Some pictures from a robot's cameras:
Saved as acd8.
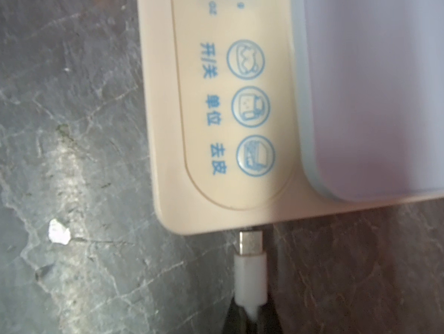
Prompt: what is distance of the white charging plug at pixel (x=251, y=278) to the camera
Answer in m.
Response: Close to 0.084 m.

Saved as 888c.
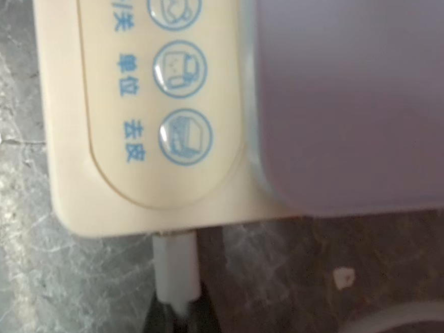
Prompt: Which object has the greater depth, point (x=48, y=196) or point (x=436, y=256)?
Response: Point (x=436, y=256) is deeper.

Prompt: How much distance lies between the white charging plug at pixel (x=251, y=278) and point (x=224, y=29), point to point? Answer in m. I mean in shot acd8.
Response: approx 0.077 m

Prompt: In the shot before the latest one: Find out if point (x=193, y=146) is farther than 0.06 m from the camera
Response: yep

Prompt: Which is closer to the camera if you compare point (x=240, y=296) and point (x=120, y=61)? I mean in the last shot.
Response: Point (x=120, y=61) is closest.

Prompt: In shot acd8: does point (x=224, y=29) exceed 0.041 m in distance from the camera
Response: yep

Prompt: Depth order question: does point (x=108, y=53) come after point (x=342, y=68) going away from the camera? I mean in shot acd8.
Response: yep

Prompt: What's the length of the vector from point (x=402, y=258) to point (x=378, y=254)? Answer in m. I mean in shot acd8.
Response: Looks like 0.012 m.

